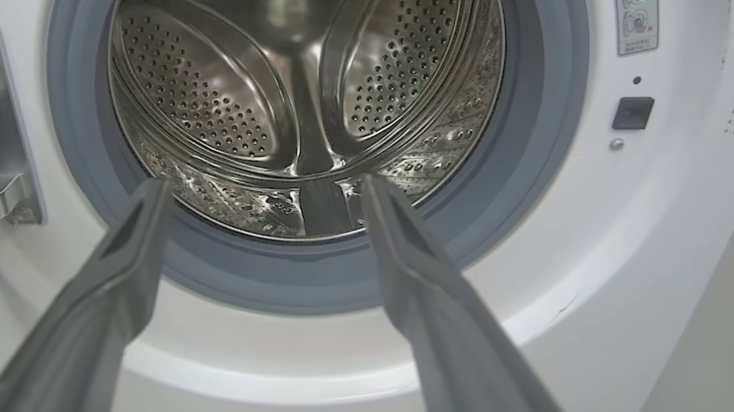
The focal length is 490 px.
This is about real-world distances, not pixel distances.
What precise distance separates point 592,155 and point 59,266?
0.390m

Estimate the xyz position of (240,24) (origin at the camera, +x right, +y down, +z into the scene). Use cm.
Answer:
(-17.0, -24.8, 62.4)

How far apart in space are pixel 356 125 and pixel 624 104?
455mm

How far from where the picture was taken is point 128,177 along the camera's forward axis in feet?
1.068

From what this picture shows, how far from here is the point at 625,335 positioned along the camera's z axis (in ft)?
1.431

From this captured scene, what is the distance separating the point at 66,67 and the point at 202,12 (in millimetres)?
386

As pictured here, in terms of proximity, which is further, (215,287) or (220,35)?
(220,35)

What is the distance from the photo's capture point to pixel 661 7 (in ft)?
1.023

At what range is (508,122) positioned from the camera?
0.376 meters

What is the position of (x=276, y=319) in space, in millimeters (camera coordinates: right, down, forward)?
(-74, 93, 397)

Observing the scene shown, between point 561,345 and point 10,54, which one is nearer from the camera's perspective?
point 10,54

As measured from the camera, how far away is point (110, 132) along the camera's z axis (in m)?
0.304

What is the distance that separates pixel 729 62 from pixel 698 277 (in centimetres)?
17.3

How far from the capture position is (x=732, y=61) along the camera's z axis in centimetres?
31.7

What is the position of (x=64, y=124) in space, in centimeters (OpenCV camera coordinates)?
(-19.1, -5.1, 27.7)

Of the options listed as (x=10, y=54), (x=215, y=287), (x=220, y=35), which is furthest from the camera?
(x=220, y=35)

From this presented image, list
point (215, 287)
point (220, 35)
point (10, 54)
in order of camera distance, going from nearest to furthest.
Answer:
1. point (10, 54)
2. point (215, 287)
3. point (220, 35)

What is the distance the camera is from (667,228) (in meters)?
0.380

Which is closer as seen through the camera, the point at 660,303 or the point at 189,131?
the point at 660,303

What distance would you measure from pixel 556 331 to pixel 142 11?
60.2 cm

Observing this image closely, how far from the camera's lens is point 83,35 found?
253 mm

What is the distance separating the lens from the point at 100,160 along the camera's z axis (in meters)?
0.296
